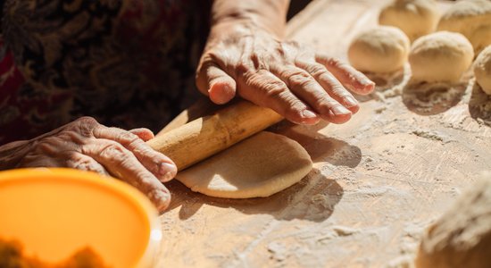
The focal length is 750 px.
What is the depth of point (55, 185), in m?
0.451
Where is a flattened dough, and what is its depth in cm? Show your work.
Position in the image: (249, 169)
Opposite edges: (178, 180), (308, 156)
Size in pixels = sqrt((308 - 178)^2 + (180 - 156)^2) = 132 px
Actual size ≈ 10.1 cm
Depth = focal length * actual size / size in pixels = 750 * 10.1 / 132 = 57.4 cm
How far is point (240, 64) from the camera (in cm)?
62.9
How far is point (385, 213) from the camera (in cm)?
53.1
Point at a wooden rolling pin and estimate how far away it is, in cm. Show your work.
Position in the image: (213, 133)
Opposite edges: (154, 149), (274, 112)
Size in pixels = sqrt((274 - 154)^2 + (149 - 112)^2) = 126 px
Actual size ≈ 9.9 cm
Depth = focal length * actual size / size in pixels = 750 * 9.9 / 126 = 58.9 cm
